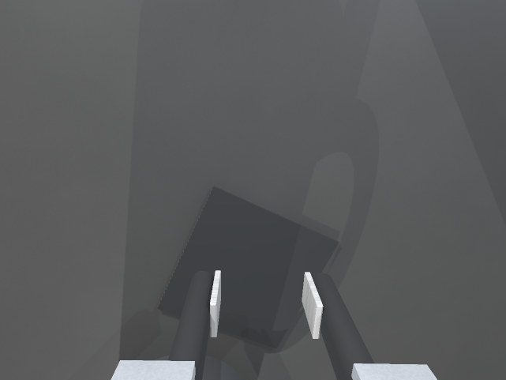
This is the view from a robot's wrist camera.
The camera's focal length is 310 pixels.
- Does the spot at (x=129, y=135) lie closer than 0.06 m to the tips of the claw?
- nope
- Should the gripper go up or down in the onboard camera view so it's aimed squarely at the spot at (x=459, y=32)? Use a full sentence.
- In the gripper's camera frame, the direction toward the spot at (x=459, y=32) is up.
- What's the vertical misalignment between the gripper heading and the spot at (x=312, y=178), seen in the wrist cam? Use a full sentence.
- From the hand camera's perspective, the spot at (x=312, y=178) is offset from the gripper centerline by 0.041 m up.
- Give me the depth of the spot at (x=459, y=32). Use a full sentence.
- The camera sees the spot at (x=459, y=32) at a depth of 0.144 m.
- What left-right shift would put the TCP in line with the spot at (x=312, y=178)? Use a full sentence.
- To be in line with the spot at (x=312, y=178), the fingertips should slide 0.026 m right.
- Sideways move to line up with the spot at (x=459, y=32), please. Use a full sentence.
- Centering the tool tip on the spot at (x=459, y=32) calls for a sideways translation of 0.092 m right.
- How far is the spot at (x=312, y=178) in front of your fingers, counting only the gripper's forward direction? Use a full sentence.
- To be level with the spot at (x=312, y=178), the gripper must still advance 0.033 m.
